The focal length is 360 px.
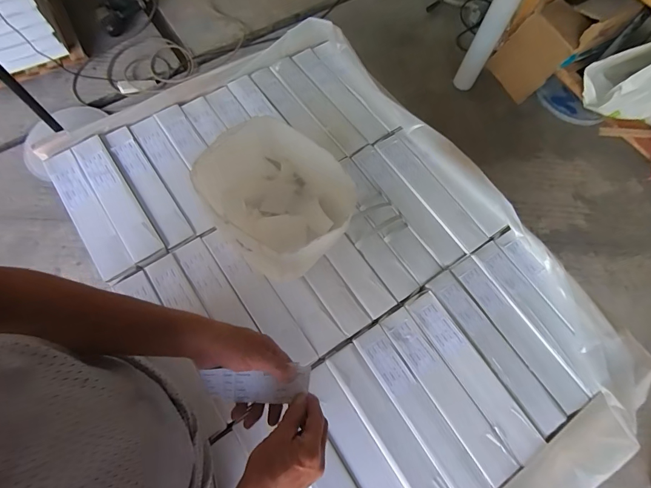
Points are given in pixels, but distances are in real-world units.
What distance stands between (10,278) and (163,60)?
200.6 cm

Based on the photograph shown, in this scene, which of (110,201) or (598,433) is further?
(110,201)

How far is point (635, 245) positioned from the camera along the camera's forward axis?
5.408 ft

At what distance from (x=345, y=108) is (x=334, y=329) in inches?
21.39

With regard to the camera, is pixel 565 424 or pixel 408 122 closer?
pixel 565 424

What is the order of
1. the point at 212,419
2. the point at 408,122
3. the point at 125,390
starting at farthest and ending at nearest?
the point at 408,122 > the point at 212,419 > the point at 125,390

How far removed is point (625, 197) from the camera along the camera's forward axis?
5.706 ft

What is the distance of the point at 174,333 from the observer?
0.418 metres

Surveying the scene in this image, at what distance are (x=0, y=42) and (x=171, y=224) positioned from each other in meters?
1.658

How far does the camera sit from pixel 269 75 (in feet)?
2.900

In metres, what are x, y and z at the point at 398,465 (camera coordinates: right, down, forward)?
(0.117, 0.354, 0.573)

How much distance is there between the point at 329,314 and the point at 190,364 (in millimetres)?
249

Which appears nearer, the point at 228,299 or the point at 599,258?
the point at 228,299

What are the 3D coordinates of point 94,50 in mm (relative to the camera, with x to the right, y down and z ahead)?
(-1360, -1139, 2110)

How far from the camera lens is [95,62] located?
204.1 centimetres

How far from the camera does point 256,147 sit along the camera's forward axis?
2.167 feet

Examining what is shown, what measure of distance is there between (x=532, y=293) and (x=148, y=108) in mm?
917

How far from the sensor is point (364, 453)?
0.573 meters

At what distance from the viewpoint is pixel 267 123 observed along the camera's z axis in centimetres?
61.9

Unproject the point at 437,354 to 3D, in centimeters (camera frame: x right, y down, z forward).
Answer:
(19.9, 19.6, 63.7)

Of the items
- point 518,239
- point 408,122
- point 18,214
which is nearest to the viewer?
point 518,239

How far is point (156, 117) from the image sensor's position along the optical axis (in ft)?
2.667

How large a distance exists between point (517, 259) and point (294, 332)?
471 millimetres
